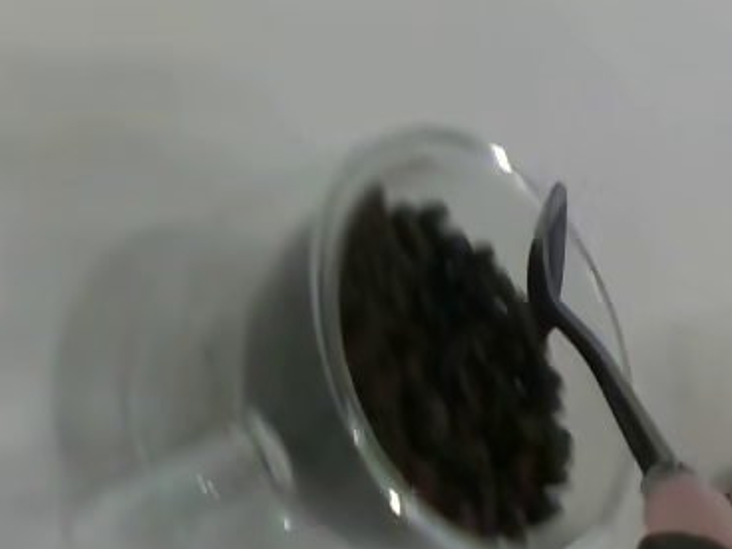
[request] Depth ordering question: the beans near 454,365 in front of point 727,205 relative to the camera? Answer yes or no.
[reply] yes
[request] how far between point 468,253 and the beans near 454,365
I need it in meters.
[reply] 0.029m
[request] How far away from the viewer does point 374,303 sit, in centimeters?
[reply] 23.5cm
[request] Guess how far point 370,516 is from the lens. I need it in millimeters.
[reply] 232mm
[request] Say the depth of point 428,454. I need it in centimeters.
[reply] 23.1cm
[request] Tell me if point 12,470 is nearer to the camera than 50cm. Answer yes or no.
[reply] yes
